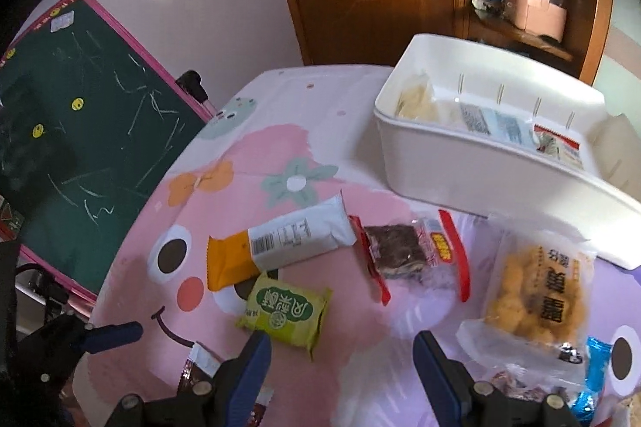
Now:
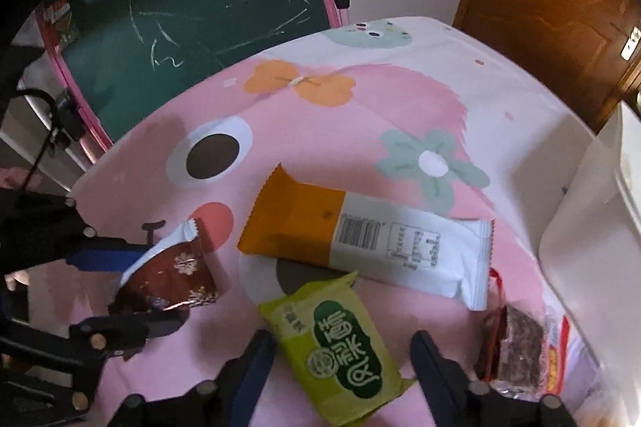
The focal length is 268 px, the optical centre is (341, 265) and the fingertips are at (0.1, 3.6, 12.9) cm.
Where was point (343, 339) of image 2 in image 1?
[278, 301]
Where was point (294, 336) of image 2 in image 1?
[256, 319]
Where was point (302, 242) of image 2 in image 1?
[238, 267]
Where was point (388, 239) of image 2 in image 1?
[278, 237]
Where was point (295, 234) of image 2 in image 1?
[233, 265]
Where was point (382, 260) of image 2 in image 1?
[280, 250]
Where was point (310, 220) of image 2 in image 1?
[237, 254]
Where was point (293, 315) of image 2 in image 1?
[249, 311]
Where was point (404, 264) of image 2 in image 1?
[293, 245]
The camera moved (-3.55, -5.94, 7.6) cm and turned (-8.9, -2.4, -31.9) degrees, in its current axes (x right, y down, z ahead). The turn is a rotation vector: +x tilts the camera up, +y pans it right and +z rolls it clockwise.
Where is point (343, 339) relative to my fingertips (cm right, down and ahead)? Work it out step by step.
In image 1: (278, 301)
Lens distortion: small
Without the rotation = (278, 301) rotated by (8.9, 2.4, 31.9) degrees = (291, 226)
Shift in y = 226 − 339 = -113 px
Pixels from centre = 226 − 265 = -39 px
Depth = (focal length × move down − pixels from centre × move ahead) / shift = (268 × (-5.94) − (-39) × 7.6) / (-113) = (-1591.92 − (-296.4)) / (-113) = -1295.52 / (-113) = 11.5 cm
Right of the camera = (x − centre x) × depth / focal length = (343 − 341) × 11.5 / 268 = 0.1 cm
Down from the camera = (y − centre y) × depth / focal length = (339 − 265) × 11.5 / 268 = 3.2 cm
Offset = (right, down, depth) − fingertips = (0.1, 3.2, 11.5) − (0.1, 3.6, 12.9) = (0.0, -0.4, -1.4) cm
Between the fingers? yes
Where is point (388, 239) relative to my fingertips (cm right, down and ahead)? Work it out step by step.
In image 1: (278, 237)
Lens distortion: small
Without the rotation = (278, 237) rotated by (8.9, 2.4, 31.9) degrees = (324, 169)
Shift in y = 169 − 239 = -70 px
Pixels from centre = 169 − 265 = -96 px
Depth = (focal length × move down − pixels from centre × move ahead) / shift = (268 × (-5.94) − (-96) × 7.6) / (-70) = (-1591.92 − (-729.6)) / (-70) = -862.32 / (-70) = 12.3 cm
Right of the camera = (x − centre x) × depth / focal length = (388 − 341) × 12.3 / 268 = 2.2 cm
Down from the camera = (y − centre y) × depth / focal length = (239 − 265) × 12.3 / 268 = -1.2 cm
Offset = (right, down, depth) − fingertips = (2.2, -1.2, 12.3) − (0.1, 3.6, 12.9) = (2.1, -4.8, -0.6) cm
Between the fingers? no
